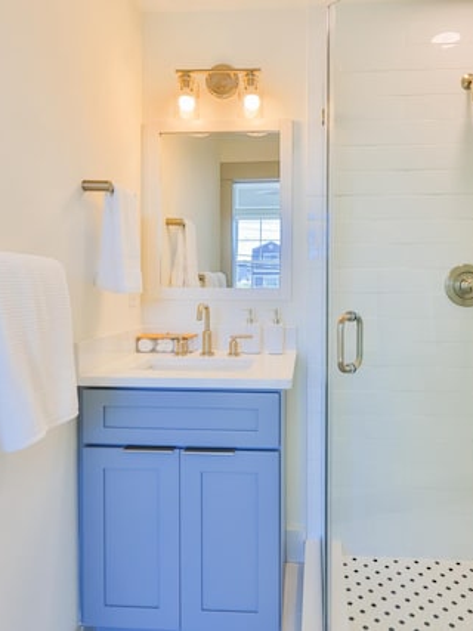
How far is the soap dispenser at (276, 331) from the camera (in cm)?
241.2
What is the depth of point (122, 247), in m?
1.860
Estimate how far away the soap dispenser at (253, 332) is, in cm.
246.3
